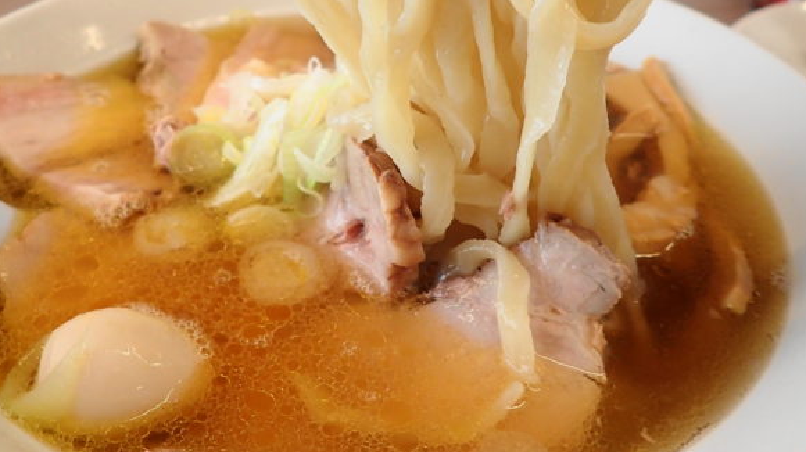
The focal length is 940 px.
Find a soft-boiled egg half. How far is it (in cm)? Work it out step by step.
Position in the image: (111, 372)
Opposite edges: (3, 391), (206, 352)
Size in pixels = sqrt((206 - 3)^2 + (391 - 352)^2) = 207 px
Actual size ≈ 4.5 cm
Distance = focal length * actual size / size in pixels = 940 * 4.5 / 207 = 20.4 cm
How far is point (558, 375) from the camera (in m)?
0.214
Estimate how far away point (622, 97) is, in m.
0.300
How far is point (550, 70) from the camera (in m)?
0.201
